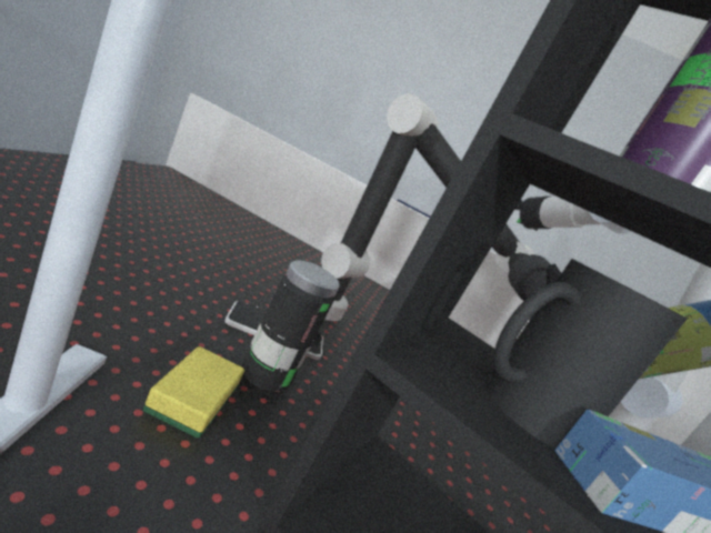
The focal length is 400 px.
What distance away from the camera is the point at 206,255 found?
72.0 centimetres

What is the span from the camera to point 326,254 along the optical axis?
69.7 cm

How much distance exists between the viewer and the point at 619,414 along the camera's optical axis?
68.7 centimetres

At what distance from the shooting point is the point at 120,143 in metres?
0.248

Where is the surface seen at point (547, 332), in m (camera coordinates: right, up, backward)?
(0.129, -0.044, -0.267)

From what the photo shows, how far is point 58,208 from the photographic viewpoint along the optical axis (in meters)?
0.252

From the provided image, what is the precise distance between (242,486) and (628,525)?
0.278 m

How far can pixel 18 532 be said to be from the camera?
0.243m

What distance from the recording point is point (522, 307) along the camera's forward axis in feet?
0.812

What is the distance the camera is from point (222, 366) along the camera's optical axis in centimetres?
42.5

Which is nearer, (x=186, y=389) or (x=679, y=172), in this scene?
(x=679, y=172)

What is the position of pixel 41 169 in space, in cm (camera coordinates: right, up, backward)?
(-57.3, 17.8, -72.7)

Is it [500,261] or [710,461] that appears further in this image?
[500,261]

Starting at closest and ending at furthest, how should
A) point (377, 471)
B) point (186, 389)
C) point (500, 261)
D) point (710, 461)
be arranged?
point (710, 461) < point (186, 389) < point (377, 471) < point (500, 261)

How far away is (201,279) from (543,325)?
20.53 inches

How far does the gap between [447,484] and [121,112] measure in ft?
1.582

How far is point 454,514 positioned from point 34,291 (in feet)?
1.384

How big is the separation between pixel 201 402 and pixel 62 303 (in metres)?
0.149

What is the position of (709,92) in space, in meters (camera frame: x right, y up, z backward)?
(0.201, 0.099, -0.226)

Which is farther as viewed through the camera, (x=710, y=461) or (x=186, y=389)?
(x=186, y=389)

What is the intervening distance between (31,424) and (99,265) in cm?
28.4

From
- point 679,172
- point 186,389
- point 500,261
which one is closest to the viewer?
point 679,172

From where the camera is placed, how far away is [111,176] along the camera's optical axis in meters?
0.255
